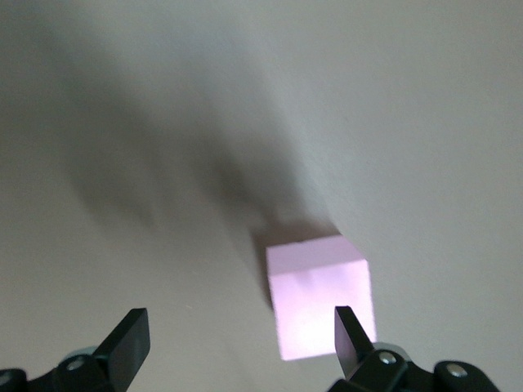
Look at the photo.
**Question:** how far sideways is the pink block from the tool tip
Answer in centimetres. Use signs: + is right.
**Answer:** 4.4

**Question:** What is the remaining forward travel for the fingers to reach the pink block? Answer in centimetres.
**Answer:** 3.4

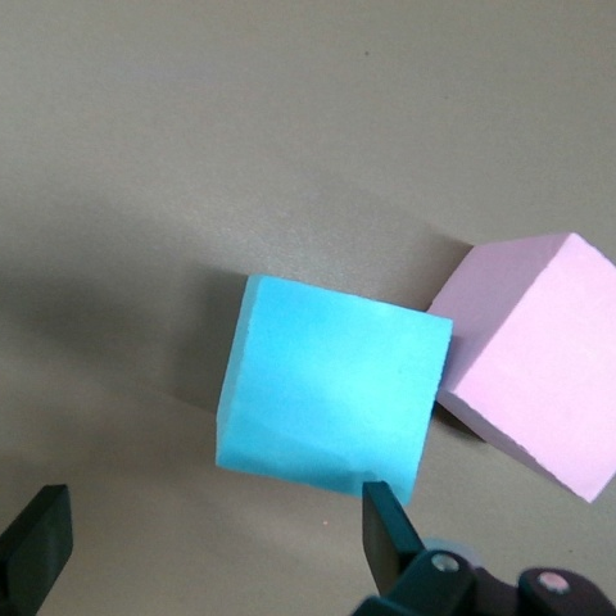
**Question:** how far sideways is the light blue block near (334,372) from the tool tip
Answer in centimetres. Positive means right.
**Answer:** 3.6

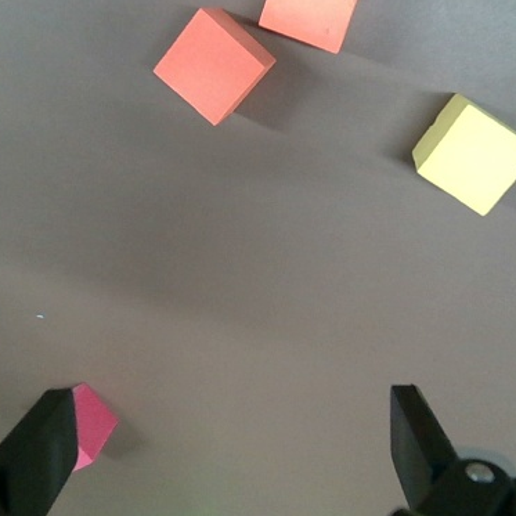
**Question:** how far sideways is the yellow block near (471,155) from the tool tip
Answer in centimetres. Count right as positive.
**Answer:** 15.5

